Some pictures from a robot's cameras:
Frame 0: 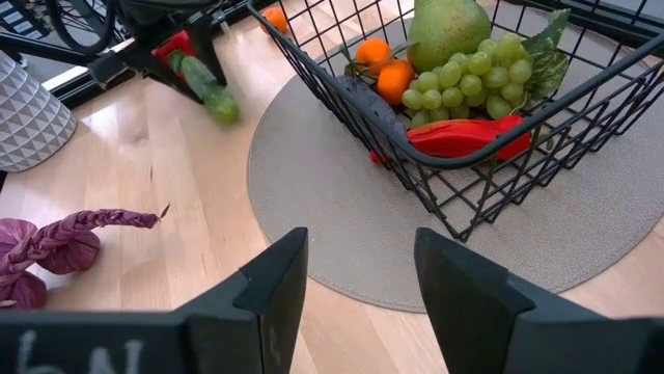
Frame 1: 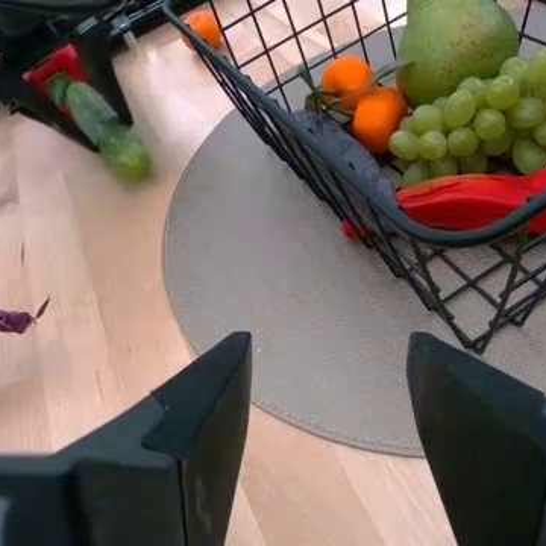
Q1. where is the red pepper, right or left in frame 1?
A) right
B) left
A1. A

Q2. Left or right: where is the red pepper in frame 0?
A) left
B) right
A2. B

